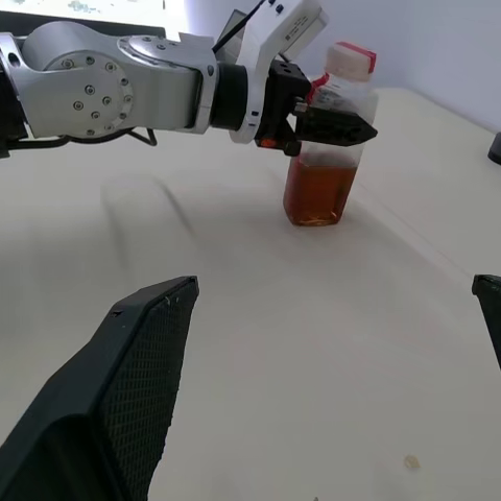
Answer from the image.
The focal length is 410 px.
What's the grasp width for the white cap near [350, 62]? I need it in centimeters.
approx. 2.6 cm

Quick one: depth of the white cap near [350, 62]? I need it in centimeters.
approx. 32.2 cm

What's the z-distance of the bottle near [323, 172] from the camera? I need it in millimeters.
approx. 376 mm

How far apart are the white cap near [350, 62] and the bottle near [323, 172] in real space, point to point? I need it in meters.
approx. 0.096 m

